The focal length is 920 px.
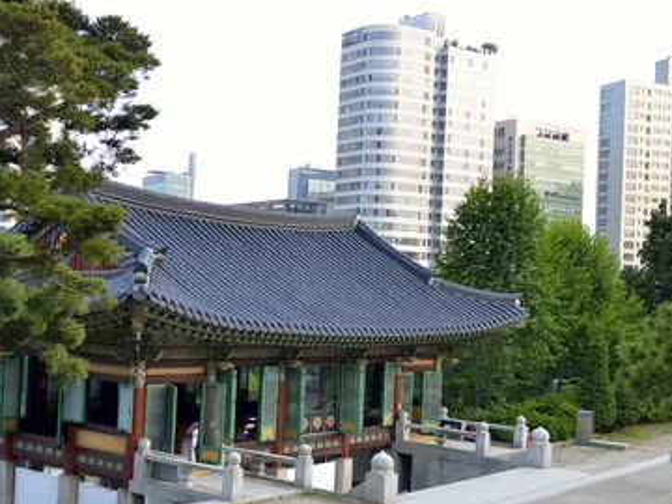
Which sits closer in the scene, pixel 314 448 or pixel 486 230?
pixel 314 448

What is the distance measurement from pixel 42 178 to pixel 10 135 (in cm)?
62

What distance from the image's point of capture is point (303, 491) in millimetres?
17810

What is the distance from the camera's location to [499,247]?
31928 millimetres

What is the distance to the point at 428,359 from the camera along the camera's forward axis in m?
25.6

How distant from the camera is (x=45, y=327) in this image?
13172mm

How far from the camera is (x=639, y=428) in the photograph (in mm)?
30220

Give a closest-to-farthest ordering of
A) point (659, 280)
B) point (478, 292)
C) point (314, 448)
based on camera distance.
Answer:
1. point (314, 448)
2. point (478, 292)
3. point (659, 280)

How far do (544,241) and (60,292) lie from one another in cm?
2598

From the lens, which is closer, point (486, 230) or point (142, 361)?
point (142, 361)

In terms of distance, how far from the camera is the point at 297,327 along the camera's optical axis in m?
19.3

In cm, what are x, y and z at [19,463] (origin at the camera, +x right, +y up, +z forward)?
(-690, -464, 1967)

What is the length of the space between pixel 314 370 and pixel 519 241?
12311mm

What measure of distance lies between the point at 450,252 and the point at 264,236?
1014 centimetres

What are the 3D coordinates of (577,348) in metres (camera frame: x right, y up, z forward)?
(8.35, -3.34, 32.84)

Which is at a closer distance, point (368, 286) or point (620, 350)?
point (620, 350)

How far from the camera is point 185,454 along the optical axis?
19168mm

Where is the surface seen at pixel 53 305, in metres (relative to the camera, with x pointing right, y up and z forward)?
(-3.94, -0.74, 12.60)

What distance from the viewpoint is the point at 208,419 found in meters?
19.0

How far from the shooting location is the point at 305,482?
18.1 metres

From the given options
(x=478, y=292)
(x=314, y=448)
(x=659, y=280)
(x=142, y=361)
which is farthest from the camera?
(x=659, y=280)

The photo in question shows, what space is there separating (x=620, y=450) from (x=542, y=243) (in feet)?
36.4

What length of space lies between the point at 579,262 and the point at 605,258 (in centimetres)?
97
